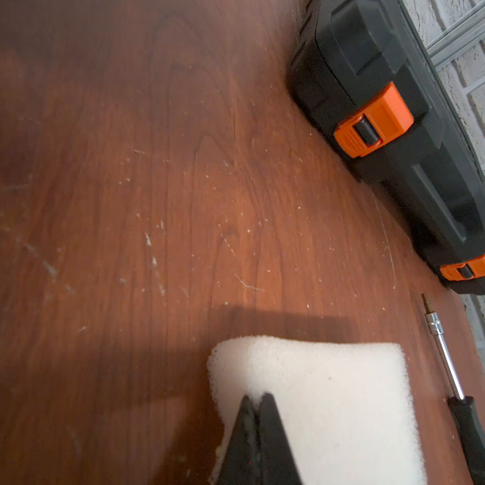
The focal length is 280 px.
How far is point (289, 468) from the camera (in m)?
0.063
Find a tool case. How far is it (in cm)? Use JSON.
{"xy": [368, 90], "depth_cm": 20.2}
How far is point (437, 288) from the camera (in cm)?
35.6
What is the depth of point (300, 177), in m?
0.200
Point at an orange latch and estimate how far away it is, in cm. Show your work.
Position in the image: (381, 121)
Opposite edges: (362, 108), (389, 142)
Span in the image = sqrt((389 - 362)**2 + (142 - 108)**2) = 43 px
Actual span ~ 3.5 cm
Depth = focal length * actual span / span in the image = 280 * 3.5 / 43 = 22.8 cm
